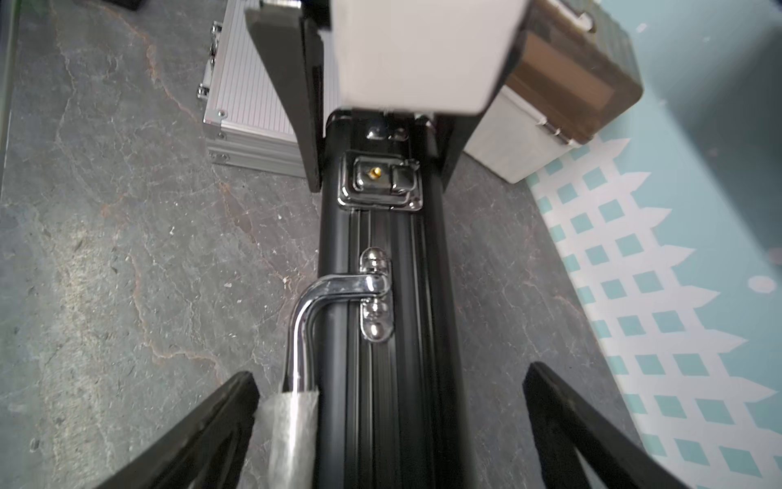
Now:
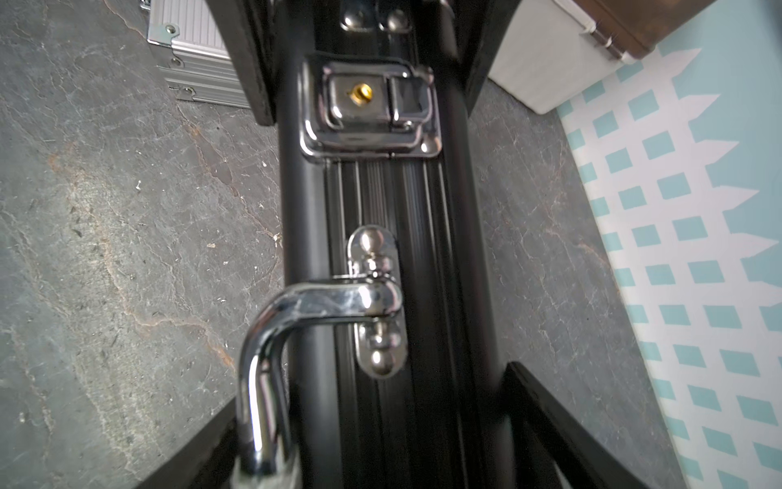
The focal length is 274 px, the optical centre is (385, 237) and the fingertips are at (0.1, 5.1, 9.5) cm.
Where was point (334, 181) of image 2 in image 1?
[355, 221]
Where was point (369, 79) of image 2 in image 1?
[380, 165]
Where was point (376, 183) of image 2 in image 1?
[380, 223]
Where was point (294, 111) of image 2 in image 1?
[334, 180]
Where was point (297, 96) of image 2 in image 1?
[337, 173]
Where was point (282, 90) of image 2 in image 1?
[327, 169]
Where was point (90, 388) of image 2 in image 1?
[101, 418]
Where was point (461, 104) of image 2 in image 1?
[438, 181]
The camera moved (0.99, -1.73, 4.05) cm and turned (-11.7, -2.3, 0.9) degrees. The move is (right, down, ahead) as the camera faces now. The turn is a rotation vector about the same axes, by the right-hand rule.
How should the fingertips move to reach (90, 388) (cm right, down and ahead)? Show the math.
Same point in image 1: (101, 418)
Lens distortion: small
Without the rotation = (101, 418) rotated by (11.7, 2.3, -0.9) degrees = (152, 345)
Shift in x = 152 - 90 = 62 px
Pixels from centre = 152 - 385 = -233 px
Depth = (focal length * move right - pixels from centre * move ahead) / shift = (274 * 0.99 - (-233) * 4.05) / 62 = (271.26 - (-943.65)) / 62 = 1214.91 / 62 = 19.6 cm
Right of the camera: about -21.2 cm
Down from the camera: about 10.1 cm
Offset = (right, down, depth) - fingertips = (-21.2, 10.1, 19.6) - (0.1, 5.1, 9.5) = (-21.3, 5.0, 10.1) cm
Between the fingers? no
